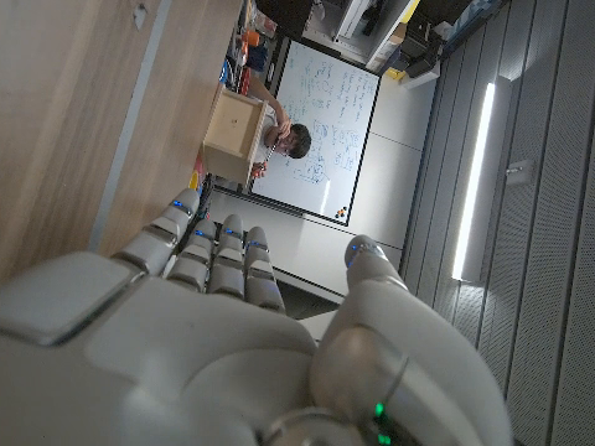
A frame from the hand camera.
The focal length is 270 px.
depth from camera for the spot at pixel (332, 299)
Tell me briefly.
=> In this image, the depth of the spot at pixel (332, 299) is roughly 712 mm.
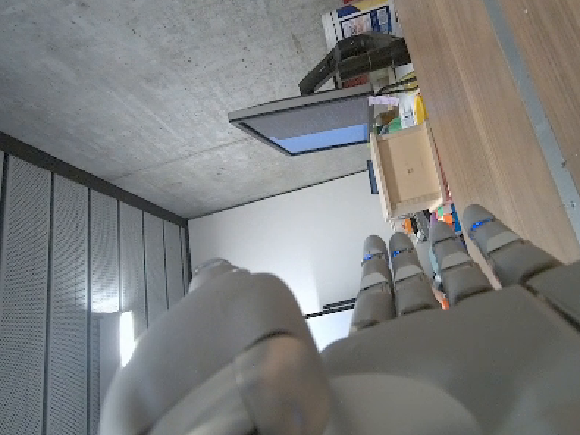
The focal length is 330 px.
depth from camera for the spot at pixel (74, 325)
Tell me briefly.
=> In this image, the depth of the spot at pixel (74, 325) is roughly 1643 mm.
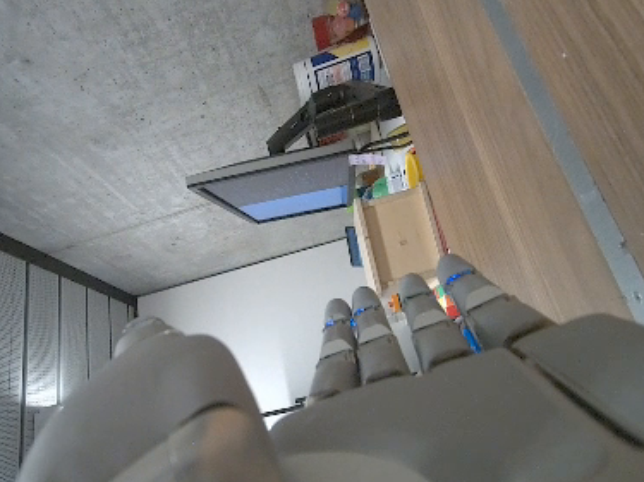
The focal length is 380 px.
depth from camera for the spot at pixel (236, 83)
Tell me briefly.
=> In this image, the depth of the spot at pixel (236, 83) is roughly 1248 mm.
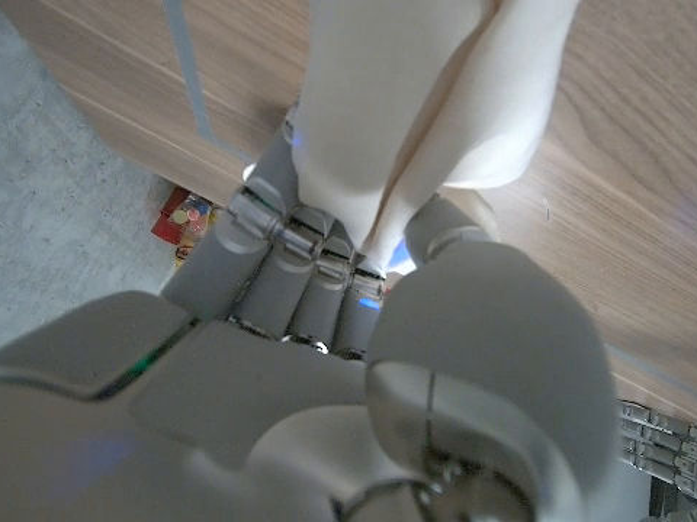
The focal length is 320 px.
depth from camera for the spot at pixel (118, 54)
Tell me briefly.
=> In this image, the depth of the spot at pixel (118, 54) is roughly 364 mm.
